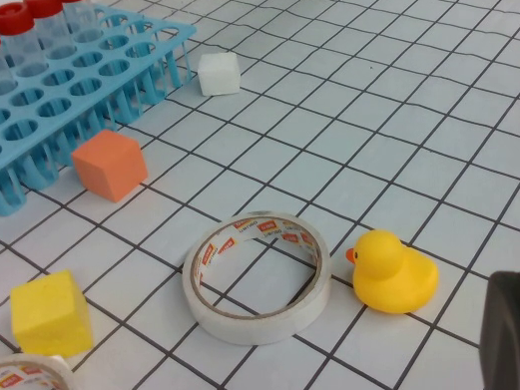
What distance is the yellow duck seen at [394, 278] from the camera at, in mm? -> Roughly 358 millimetres from the viewpoint.
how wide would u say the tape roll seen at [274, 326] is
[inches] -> Roughly 3.6 inches.
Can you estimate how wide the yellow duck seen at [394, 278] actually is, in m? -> Approximately 0.054 metres.
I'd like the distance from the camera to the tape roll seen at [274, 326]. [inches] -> The tape roll seen at [274, 326] sits about 13.7 inches away.
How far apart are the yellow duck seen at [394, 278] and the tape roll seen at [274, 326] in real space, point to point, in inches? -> Straight line: 3.0 inches.
